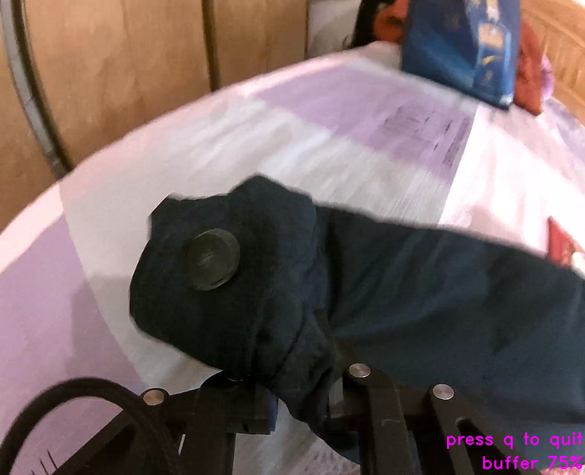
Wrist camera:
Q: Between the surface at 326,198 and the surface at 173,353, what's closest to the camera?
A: The surface at 173,353.
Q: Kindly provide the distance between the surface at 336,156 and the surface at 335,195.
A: 0.053 metres.
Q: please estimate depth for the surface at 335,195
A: 0.172 metres.
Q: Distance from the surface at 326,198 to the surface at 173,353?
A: 0.150 metres.
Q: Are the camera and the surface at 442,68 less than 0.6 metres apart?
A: Yes.
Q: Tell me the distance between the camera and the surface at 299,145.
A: 0.212 metres.
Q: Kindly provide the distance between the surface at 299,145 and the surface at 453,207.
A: 0.154 metres.
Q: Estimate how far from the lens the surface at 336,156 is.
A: 0.201 metres.
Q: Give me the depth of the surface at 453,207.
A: 0.169 metres.
